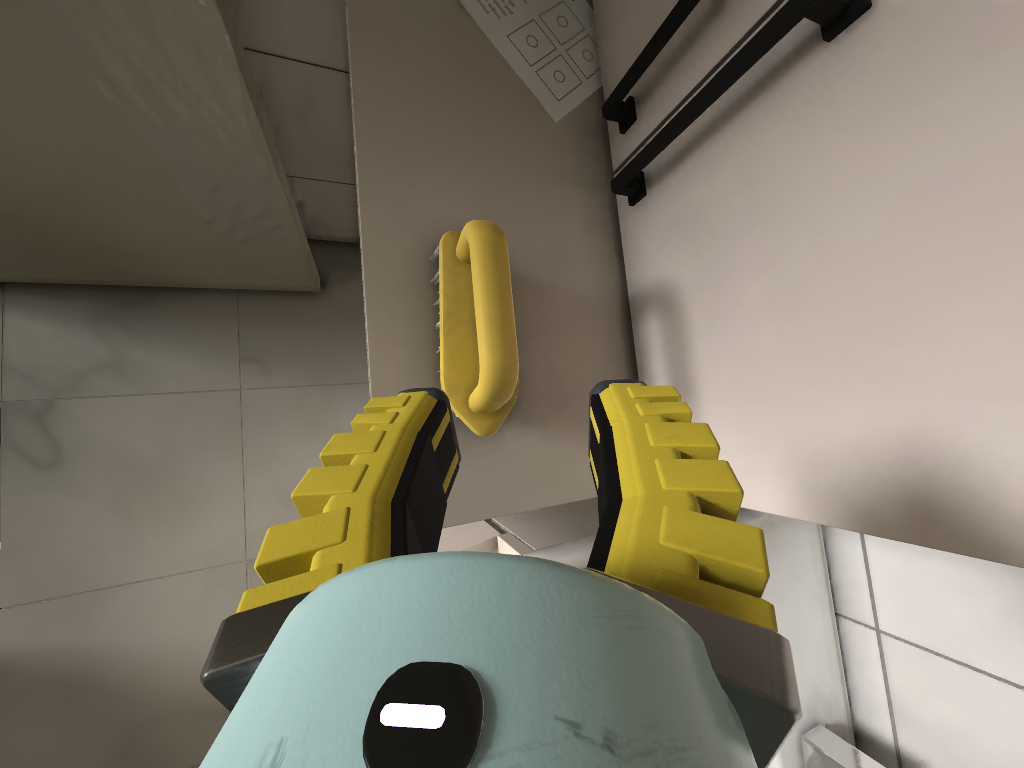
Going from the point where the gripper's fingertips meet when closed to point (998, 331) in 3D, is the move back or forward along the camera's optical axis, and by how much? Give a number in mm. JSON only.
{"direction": "forward", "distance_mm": 42}

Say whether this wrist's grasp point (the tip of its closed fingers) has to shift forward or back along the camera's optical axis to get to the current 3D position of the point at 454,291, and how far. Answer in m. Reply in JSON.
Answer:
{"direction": "forward", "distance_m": 0.164}

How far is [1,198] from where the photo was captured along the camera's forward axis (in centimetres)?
57.4

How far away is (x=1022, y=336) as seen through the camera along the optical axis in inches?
6.04

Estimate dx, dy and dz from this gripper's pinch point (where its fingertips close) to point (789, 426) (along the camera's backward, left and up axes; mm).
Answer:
(-123, -179, -9)

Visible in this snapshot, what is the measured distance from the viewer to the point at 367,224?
29.8 cm

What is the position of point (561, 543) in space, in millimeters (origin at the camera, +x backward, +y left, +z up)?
(-402, -54, -175)

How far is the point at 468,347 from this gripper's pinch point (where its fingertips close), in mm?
173

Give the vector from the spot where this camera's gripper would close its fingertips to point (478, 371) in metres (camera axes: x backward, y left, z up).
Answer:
(-0.164, 0.028, 0.028)

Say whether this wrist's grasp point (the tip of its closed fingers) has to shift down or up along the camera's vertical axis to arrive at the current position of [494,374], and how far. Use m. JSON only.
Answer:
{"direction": "up", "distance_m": 0.025}

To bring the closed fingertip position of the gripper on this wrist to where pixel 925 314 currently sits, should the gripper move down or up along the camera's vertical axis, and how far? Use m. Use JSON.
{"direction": "up", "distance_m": 0.053}

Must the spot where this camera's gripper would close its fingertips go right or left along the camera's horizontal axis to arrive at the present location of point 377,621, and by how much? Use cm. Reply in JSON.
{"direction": "left", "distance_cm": 1.6}

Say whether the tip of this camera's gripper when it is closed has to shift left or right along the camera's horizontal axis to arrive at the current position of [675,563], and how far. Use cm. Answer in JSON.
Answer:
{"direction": "right", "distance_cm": 2.4}

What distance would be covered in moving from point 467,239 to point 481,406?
118 millimetres

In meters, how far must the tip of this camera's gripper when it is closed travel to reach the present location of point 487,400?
0.135

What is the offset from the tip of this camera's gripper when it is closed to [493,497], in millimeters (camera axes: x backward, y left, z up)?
(-194, 18, -78)

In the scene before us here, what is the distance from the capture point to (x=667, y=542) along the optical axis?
62 millimetres

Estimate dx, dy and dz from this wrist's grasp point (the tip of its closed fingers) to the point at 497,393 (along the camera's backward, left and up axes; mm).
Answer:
(-129, 12, 12)

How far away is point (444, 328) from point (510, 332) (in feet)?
0.198

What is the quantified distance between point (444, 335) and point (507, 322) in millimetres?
58
